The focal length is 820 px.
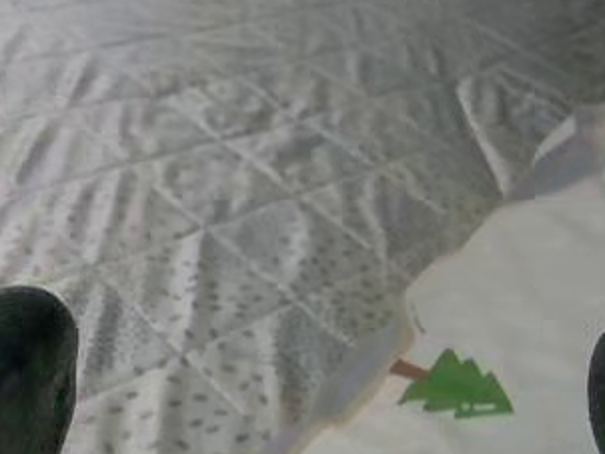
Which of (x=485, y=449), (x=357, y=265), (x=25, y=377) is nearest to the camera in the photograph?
(x=25, y=377)

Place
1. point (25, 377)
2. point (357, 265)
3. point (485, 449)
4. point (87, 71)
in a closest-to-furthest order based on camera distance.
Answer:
point (25, 377) < point (485, 449) < point (357, 265) < point (87, 71)

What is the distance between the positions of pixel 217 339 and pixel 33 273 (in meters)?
0.130

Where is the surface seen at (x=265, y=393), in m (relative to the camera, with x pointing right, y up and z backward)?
(-0.023, -0.102, -0.490)

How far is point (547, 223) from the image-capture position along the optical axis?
437 millimetres

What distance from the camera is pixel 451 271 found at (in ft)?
1.404

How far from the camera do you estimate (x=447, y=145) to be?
2.542ft

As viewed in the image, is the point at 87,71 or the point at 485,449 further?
the point at 87,71

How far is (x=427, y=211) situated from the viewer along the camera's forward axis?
681 millimetres

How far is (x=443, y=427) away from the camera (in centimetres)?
32.0

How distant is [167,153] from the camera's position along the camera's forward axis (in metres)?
0.673

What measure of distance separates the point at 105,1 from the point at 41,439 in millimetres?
845

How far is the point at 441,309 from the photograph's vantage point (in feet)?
1.297

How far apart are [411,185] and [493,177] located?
3.52 inches

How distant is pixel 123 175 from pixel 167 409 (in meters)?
0.235

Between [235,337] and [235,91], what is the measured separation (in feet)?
1.055

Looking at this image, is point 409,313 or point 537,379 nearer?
point 537,379

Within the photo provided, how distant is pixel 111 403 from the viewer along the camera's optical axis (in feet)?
1.509

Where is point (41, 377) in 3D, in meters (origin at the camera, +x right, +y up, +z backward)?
(-0.028, -0.016, -0.085)

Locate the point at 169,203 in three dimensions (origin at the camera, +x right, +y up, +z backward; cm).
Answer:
(-10.1, 1.7, -61.9)

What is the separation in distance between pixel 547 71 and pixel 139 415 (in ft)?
2.200

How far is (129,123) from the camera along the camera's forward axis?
2.286 ft

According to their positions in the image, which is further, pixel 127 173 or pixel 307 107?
pixel 307 107
